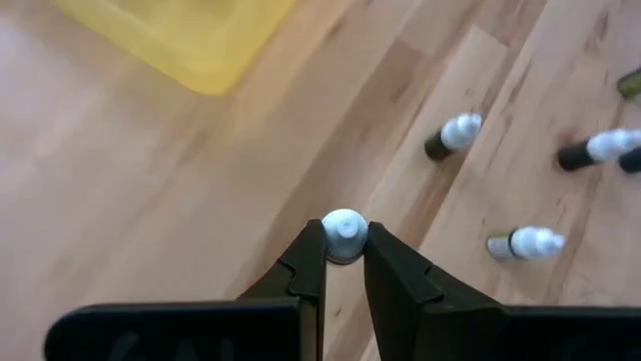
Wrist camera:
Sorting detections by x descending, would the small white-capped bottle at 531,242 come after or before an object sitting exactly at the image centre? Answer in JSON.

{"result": "before"}

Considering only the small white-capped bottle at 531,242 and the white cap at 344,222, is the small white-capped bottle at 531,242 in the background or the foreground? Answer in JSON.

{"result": "the background"}

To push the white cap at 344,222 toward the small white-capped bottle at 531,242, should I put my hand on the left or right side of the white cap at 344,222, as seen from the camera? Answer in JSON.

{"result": "left"}

